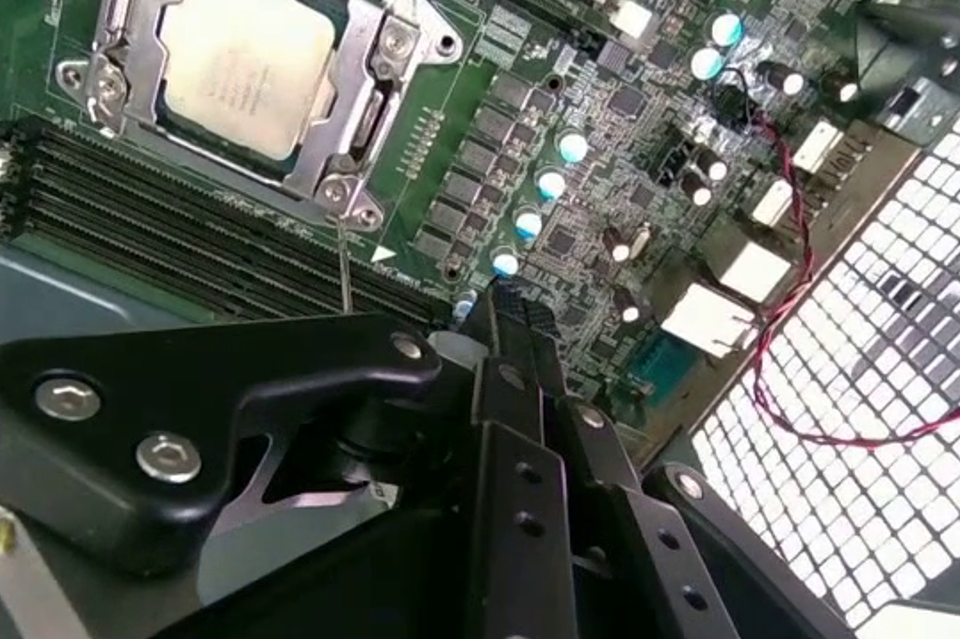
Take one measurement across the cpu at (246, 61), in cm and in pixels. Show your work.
Real size ≈ 4.4 cm
Endpoints: (163, 24), (316, 92)
Size in pixels = √((316 − 163)² + (92 − 24)²) = 167 px
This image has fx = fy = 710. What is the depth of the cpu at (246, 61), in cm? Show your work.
Distance from the camera = focal length × real size ÷ size in pixels = 710 × 4.4 ÷ 167 = 18.7 cm
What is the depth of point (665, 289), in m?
0.22
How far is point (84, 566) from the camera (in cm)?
6.9
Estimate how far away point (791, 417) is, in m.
0.18
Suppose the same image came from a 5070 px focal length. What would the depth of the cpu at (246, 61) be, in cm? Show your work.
Distance from the camera = focal length × real size ÷ size in pixels = 5070 × 4.4 ÷ 167 = 133.6 cm
